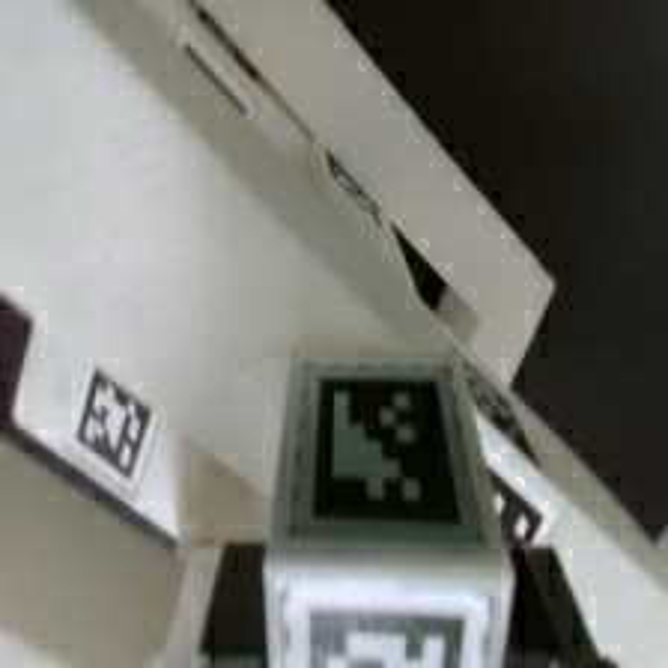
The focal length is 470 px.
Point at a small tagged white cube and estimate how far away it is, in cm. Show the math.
Location: (386, 550)
Edge pixels: (275, 512), (493, 512)
Size in pixels = 493 - 275 = 218 px
Real size ≈ 3.0 cm
Depth = focal length × real size / size in pixels = 470 × 3.0 / 218 = 6.5 cm
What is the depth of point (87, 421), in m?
0.170
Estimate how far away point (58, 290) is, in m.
0.084
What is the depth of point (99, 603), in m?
0.116
